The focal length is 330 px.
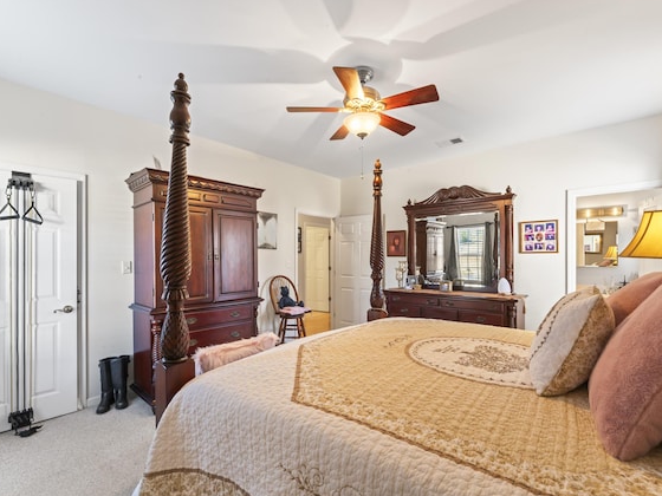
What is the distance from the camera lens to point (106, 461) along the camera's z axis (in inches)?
84.7

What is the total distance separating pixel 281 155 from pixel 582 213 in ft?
12.0

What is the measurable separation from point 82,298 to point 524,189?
15.0 ft

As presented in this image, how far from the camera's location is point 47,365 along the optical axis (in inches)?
107

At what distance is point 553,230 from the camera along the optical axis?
3.53 meters

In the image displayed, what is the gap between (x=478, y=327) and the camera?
6.65 feet

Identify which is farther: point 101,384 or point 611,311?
point 101,384

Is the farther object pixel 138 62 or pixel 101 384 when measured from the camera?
pixel 101 384

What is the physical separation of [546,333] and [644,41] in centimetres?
213

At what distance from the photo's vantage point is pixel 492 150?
156 inches

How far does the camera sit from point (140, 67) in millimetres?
2353

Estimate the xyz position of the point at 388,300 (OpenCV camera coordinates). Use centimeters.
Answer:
(75, 69, 428)

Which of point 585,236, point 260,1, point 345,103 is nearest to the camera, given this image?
point 260,1

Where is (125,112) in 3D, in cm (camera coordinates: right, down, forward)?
(-188, -124, 310)

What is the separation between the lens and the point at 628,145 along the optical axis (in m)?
3.12

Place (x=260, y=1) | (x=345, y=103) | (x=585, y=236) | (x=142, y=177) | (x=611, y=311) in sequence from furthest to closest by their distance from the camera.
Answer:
(x=585, y=236) > (x=142, y=177) > (x=345, y=103) > (x=260, y=1) > (x=611, y=311)

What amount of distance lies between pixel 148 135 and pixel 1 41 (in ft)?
4.03

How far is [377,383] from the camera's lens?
1162 millimetres

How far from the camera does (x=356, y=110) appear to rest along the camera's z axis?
7.44 feet

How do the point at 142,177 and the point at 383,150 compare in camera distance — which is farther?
the point at 383,150

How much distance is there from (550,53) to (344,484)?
2.66 meters

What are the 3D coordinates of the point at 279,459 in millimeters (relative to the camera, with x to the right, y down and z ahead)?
(-146, 608, 949)

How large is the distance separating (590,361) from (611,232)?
3.66 metres
